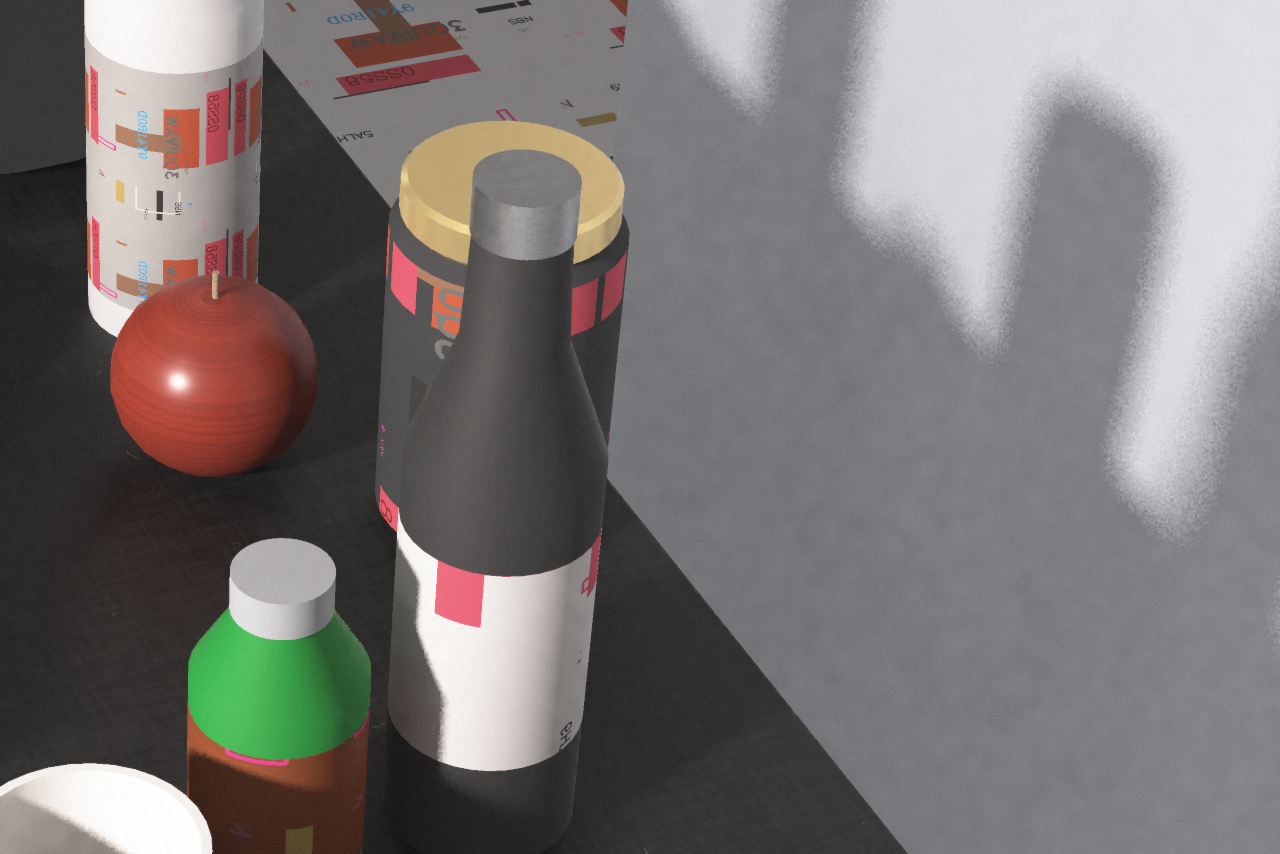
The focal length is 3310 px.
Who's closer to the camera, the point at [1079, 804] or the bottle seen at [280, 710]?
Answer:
bottle seen at [280, 710]
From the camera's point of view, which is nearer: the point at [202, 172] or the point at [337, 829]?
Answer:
point at [337, 829]
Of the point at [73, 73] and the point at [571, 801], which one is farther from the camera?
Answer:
point at [73, 73]
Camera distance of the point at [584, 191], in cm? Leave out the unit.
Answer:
107.9
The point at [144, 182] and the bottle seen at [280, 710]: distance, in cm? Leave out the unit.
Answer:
30.5
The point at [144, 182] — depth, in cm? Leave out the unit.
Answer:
118.1
